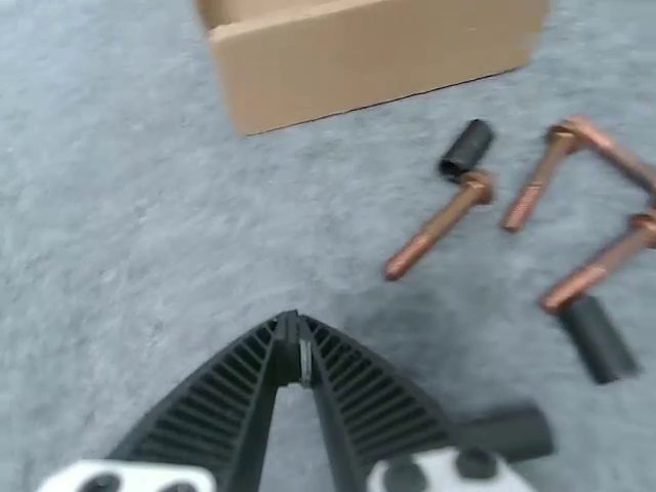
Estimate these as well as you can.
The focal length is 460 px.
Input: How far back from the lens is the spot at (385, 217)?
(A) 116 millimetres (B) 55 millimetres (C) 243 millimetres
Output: C
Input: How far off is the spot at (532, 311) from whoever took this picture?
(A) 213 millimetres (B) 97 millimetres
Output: A
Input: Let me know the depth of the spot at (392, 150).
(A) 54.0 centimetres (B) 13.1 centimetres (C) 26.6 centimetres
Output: C
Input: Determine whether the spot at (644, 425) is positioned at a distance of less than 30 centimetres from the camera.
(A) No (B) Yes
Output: B
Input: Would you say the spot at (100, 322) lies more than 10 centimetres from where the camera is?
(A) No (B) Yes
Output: B
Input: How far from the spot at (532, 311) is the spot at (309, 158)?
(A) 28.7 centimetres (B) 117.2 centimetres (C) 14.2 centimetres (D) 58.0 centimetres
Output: C
